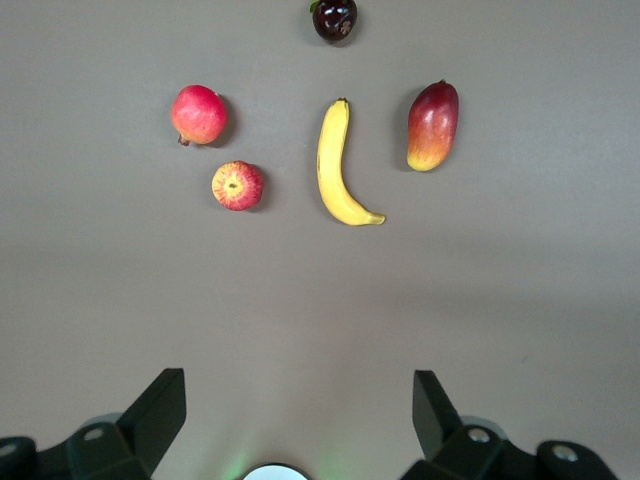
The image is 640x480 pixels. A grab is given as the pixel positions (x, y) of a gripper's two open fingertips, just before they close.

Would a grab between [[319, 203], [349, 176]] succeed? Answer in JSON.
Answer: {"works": true}

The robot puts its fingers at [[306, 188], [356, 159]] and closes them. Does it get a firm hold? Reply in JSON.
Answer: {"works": true}

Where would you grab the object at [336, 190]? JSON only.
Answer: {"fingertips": [[311, 181], [349, 167]]}

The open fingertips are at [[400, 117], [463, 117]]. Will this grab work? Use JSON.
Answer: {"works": true}

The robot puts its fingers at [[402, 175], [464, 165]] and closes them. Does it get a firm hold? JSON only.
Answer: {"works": false, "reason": "slips"}

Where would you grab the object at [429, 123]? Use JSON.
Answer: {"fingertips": [[400, 127], [461, 127]]}

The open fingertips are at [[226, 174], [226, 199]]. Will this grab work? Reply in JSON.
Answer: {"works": false, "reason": "too_narrow"}

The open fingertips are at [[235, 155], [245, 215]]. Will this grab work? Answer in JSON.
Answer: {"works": true}

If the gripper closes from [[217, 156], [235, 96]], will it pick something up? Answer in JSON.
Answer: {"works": false, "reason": "slips"}

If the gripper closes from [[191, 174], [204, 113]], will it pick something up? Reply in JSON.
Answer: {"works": false, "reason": "finger_hits_object"}

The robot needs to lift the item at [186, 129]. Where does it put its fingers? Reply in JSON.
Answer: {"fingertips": [[191, 147], [209, 86]]}

